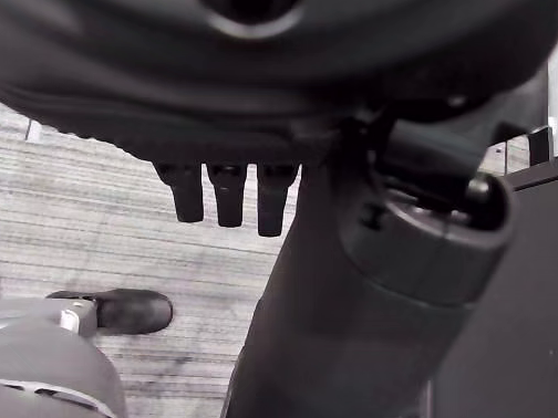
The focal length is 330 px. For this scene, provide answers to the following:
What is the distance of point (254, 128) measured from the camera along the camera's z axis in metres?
0.071

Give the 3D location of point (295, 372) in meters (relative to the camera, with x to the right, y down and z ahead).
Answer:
(0.005, 0.047, 0.094)

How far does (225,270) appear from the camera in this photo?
0.624 m

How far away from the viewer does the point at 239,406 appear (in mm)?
116

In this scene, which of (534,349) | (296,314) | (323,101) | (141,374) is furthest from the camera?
(141,374)

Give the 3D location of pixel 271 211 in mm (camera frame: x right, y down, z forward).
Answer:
(-3, 1, 147)

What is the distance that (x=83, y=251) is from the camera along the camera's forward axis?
0.563 m

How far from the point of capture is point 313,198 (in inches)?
3.42

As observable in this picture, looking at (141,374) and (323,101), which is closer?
(323,101)

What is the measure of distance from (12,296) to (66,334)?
42.6 centimetres

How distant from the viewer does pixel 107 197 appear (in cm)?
58.8

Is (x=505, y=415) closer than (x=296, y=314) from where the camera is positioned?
No

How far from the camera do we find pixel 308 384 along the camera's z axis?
92 millimetres

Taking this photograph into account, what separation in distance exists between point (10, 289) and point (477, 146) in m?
0.678

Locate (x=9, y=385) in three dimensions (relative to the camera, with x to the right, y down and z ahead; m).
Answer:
(-0.106, 0.070, 0.121)

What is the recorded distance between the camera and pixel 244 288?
63.0 cm

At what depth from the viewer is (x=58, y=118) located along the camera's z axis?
66 mm

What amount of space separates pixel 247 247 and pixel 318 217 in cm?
56.8

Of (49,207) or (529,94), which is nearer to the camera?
(529,94)

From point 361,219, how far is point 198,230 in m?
0.575

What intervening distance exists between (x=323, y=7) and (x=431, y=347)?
79mm

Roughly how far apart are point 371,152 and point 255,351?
0.251 feet

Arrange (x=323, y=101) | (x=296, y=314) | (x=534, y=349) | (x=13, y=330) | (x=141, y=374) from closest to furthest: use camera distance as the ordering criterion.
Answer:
(x=323, y=101)
(x=296, y=314)
(x=13, y=330)
(x=534, y=349)
(x=141, y=374)
